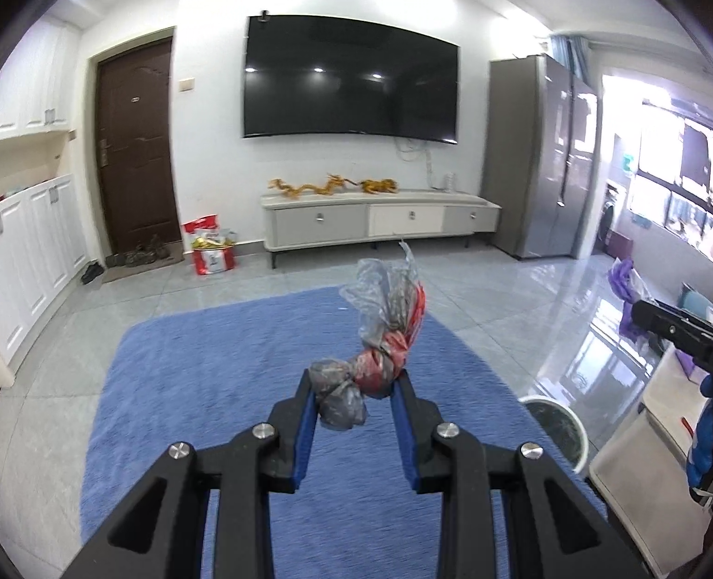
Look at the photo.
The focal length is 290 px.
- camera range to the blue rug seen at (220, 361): 0.384 m.
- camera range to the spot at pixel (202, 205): 1.637 m.
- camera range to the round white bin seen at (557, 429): 0.528 m.
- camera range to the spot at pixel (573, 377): 0.933 m.
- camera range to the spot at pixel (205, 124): 1.394 m.
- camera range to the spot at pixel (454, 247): 2.198 m.
